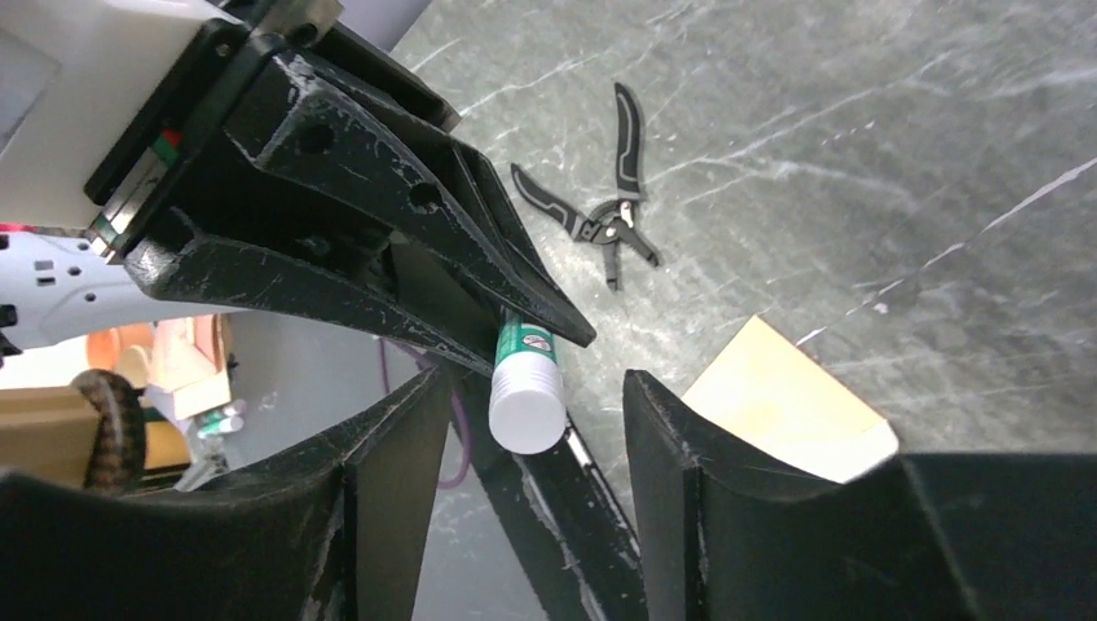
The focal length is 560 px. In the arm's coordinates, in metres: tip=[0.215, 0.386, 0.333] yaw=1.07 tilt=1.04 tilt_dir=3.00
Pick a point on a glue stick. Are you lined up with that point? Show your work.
Glue stick: at (527, 413)
Going straight down, the gripper lands at: (537, 378)
Gap right in the image ≈ 0.001 m
Gap up in the image ≈ -0.008 m
Image right, in the arm's axes = (cos(yaw), sin(yaw)) = (cos(1.07), sin(1.07)) = (0.480, 0.877)
Image up, in the arm's axes = (-sin(yaw), cos(yaw)) = (-0.877, 0.480)
Move = gap right × image right + gap up × image up = 0.001 × (0.480, 0.877) + (-0.008) × (-0.877, 0.480) = (0.007, -0.003) m
Goal = tip + move = (0.215, 0.386) + (0.007, -0.003) = (0.222, 0.383) m
Distance to move = √(0.007² + (-0.003)²) = 0.008 m
Lined up (within 0.02 m)? 0.008 < 0.02, so yes
